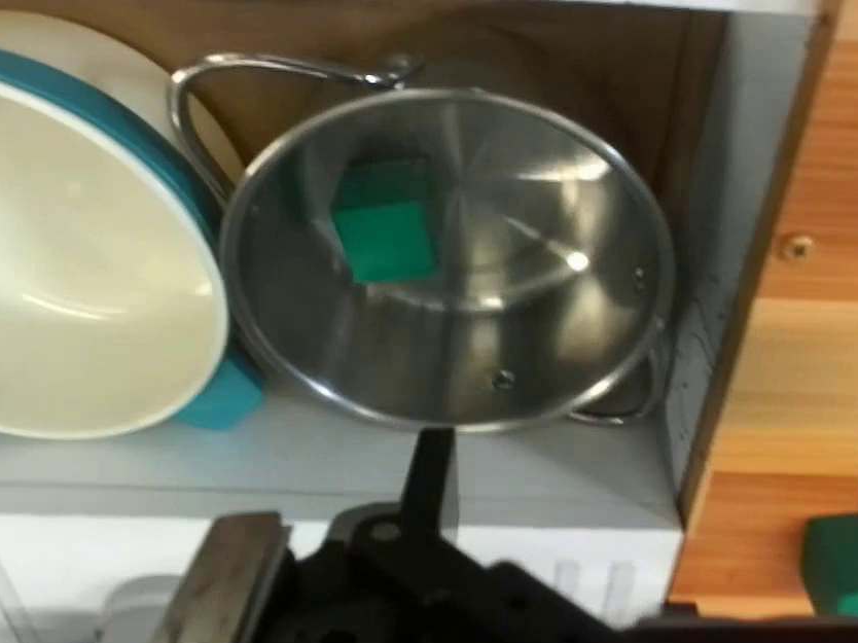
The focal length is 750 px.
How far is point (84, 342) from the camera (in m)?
0.257
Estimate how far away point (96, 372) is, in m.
0.252
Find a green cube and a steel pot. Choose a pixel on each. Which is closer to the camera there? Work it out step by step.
Green cube: at (387, 226), depth ≈ 23.8 cm
Steel pot: at (551, 340), depth ≈ 26.4 cm
Depths: 23.8 < 26.4
Answer: green cube
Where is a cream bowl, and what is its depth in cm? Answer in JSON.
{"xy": [38, 258], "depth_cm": 25.7}
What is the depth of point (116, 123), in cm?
19.0
